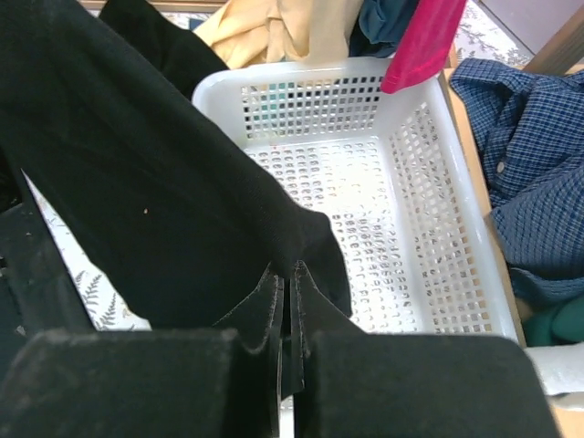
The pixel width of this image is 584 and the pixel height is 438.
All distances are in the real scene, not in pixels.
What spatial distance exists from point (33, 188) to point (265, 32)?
0.354 meters

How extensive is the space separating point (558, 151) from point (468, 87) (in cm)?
13.8

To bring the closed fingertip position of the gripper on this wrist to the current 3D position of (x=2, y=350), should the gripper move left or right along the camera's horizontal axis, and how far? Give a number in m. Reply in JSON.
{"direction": "left", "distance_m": 0.311}

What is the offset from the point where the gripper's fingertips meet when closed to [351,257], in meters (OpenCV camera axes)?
(0.072, 0.022, 0.277)

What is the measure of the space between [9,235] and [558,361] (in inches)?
22.26

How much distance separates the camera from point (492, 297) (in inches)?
12.39

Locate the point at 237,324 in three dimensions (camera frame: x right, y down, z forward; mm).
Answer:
(-12, 23, 82)

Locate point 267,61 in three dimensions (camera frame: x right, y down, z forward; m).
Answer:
(-0.028, -0.186, 0.410)

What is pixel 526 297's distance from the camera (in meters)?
0.377

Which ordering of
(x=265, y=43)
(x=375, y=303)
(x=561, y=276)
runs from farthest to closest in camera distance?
(x=265, y=43) → (x=375, y=303) → (x=561, y=276)

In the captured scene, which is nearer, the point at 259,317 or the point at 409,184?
the point at 259,317

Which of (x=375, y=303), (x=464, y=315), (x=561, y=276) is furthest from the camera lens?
(x=375, y=303)

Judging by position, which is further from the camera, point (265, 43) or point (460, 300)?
point (265, 43)

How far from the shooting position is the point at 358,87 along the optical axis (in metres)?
0.409

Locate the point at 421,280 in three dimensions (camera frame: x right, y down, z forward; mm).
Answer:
(147, 65, 407)

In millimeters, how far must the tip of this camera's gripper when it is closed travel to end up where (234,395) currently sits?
108

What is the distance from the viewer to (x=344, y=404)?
0.100 feet

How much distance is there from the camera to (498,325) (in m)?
0.308

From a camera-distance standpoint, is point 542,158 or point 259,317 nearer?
point 259,317

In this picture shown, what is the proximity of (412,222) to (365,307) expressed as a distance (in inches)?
4.45

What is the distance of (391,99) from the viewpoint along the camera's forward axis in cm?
42.4

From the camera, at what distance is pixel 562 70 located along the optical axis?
425mm

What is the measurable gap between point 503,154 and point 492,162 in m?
0.016

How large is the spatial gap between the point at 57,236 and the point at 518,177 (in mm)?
534

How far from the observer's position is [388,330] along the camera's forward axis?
40.3 centimetres

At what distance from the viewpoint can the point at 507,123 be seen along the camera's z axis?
1.435 feet

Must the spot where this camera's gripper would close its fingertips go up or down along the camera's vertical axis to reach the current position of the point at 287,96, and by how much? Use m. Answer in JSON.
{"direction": "up", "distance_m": 0.163}
